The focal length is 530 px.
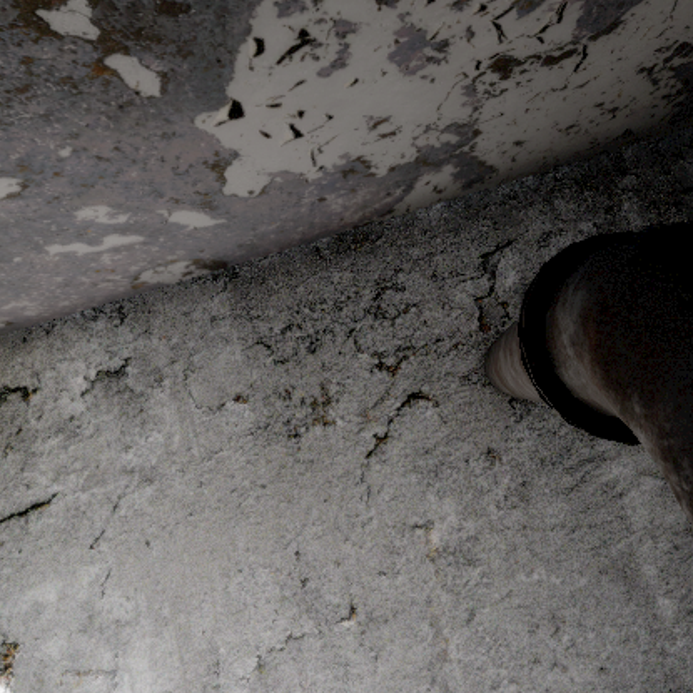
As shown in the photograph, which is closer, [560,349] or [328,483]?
[560,349]

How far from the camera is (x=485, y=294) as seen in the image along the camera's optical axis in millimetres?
5025

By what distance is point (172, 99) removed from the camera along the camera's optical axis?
2.69 meters

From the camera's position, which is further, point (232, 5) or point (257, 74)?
point (257, 74)

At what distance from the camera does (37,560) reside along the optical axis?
569 cm

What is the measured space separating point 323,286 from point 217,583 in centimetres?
290

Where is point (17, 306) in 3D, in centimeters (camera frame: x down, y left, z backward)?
(-40, 294, -520)

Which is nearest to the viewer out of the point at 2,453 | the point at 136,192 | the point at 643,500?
the point at 136,192

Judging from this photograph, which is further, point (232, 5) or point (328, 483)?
point (328, 483)

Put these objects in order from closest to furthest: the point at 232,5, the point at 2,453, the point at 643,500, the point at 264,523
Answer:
the point at 232,5
the point at 643,500
the point at 264,523
the point at 2,453

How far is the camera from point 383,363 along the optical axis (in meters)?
5.18

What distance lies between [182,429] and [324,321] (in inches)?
67.7

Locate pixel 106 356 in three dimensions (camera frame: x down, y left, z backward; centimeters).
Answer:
(6, 237, -572)

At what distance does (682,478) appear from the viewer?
965 mm

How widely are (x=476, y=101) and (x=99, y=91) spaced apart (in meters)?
2.22

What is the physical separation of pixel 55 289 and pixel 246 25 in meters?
3.55

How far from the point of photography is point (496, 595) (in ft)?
15.9

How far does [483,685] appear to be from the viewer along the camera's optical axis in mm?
4834

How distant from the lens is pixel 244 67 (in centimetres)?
255

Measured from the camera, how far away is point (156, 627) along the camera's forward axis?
214 inches

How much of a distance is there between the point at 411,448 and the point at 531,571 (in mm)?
1481

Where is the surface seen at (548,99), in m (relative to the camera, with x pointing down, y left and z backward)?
(-1.78, -1.46, -3.53)

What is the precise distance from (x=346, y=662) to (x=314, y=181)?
4148 millimetres
